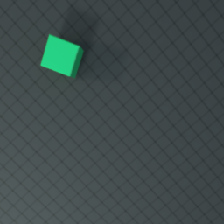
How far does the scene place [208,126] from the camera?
0.405 m

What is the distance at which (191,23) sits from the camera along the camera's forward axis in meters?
0.399

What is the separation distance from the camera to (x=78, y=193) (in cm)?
41.9

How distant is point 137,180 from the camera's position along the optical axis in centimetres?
41.4

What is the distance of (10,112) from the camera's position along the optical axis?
415 mm

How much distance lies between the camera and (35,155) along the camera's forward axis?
41.7 centimetres

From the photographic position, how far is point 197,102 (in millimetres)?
404
